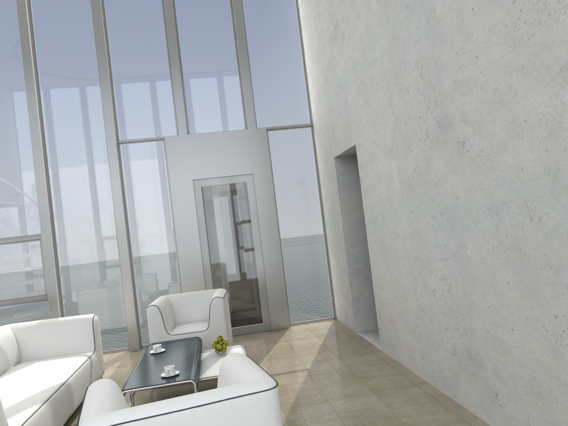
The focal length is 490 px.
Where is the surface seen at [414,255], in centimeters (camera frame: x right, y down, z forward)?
(102, 34, 387)

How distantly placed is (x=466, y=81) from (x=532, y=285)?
1.19 metres

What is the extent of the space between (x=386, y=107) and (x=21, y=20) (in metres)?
4.96

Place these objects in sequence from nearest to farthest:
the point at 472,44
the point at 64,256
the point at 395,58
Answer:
the point at 472,44 → the point at 395,58 → the point at 64,256

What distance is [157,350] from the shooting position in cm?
429

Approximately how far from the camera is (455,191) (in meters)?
3.10

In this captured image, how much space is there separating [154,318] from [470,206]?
3490 millimetres

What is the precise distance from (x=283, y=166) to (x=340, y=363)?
2.99 meters

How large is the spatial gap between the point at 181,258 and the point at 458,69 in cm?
446

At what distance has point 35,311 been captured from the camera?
245 inches

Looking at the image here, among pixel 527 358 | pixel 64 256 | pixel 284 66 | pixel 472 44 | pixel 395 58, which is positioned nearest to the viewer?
pixel 527 358

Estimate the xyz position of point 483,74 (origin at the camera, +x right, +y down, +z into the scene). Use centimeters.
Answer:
(108, -75, 265)

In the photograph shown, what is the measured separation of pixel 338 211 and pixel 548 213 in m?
3.75

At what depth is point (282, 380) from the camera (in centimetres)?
436

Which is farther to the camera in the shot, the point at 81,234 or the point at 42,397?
the point at 81,234

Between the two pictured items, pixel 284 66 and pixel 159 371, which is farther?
pixel 284 66

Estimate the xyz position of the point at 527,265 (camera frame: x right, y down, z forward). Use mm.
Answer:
(1222, 266, 2472)

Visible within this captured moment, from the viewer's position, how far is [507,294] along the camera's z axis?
2.67 metres

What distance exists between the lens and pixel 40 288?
246 inches

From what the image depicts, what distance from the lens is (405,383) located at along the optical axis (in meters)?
3.91

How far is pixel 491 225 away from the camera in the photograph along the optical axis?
274cm

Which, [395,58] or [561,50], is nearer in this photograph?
[561,50]

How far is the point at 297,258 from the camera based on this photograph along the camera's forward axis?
22.1ft
